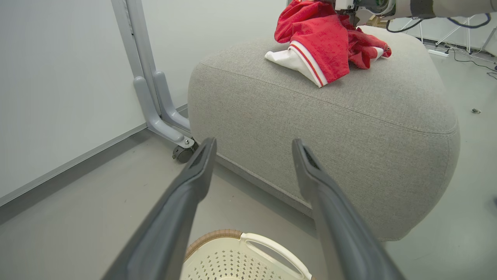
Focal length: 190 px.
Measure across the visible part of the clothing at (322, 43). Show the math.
True span ≈ 19.7 cm
Edge pixels: (278, 20), (368, 68)
Span in the image = √((368 − 278)² + (68 − 20)²) = 102 px
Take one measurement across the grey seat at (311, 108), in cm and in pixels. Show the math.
True span ≈ 51.2 cm
Edge pixels: (193, 69), (457, 158)
Span in the image = √((457 − 193)² + (158 − 69)²) = 279 px
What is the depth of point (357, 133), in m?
0.289
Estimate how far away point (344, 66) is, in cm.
29.7
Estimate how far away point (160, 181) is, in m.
0.558
